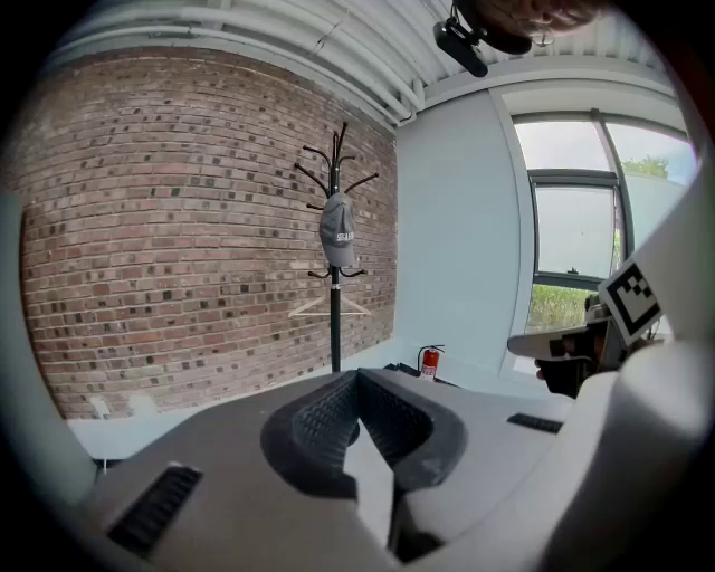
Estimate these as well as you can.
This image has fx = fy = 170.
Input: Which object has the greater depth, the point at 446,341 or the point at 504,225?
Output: point at 446,341
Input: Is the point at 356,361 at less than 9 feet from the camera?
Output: yes
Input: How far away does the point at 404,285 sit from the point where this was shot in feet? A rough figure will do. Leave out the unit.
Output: 6
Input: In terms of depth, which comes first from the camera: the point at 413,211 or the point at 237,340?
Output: point at 237,340
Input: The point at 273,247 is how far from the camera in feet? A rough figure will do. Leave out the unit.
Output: 3
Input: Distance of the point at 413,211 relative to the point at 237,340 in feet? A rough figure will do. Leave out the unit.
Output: 6
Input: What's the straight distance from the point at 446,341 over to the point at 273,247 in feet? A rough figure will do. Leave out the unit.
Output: 5
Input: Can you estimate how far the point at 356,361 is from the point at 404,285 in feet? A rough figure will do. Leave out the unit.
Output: 3
